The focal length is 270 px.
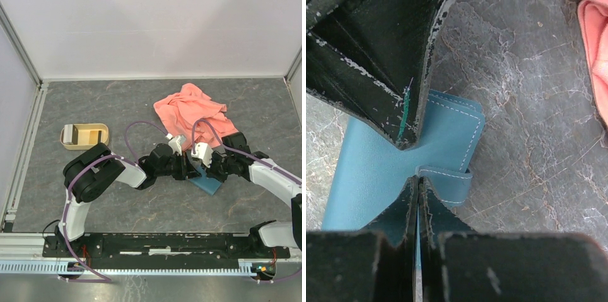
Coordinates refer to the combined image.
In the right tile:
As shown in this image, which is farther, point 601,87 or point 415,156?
point 601,87

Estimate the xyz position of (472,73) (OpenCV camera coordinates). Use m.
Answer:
(0.009, -0.048, 0.172)

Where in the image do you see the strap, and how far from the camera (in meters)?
(449, 183), 0.161 meters

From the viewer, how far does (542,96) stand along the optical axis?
185mm

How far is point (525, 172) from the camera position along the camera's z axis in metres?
0.194

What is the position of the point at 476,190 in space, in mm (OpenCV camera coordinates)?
(13, 27, 189)

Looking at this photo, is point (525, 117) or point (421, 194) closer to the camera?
point (421, 194)

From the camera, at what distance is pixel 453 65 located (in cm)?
16.9

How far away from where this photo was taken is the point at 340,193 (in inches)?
6.06

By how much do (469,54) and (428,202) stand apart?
10.5 centimetres

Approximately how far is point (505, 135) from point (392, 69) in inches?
3.95

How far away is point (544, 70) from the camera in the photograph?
0.596 feet

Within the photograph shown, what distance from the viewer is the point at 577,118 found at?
19.3cm

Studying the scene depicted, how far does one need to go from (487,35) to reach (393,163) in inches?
3.80

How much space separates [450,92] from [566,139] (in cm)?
8.5

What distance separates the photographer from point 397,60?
0.103m

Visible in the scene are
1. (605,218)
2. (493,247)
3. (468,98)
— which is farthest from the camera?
(605,218)

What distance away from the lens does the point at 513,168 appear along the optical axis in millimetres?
191
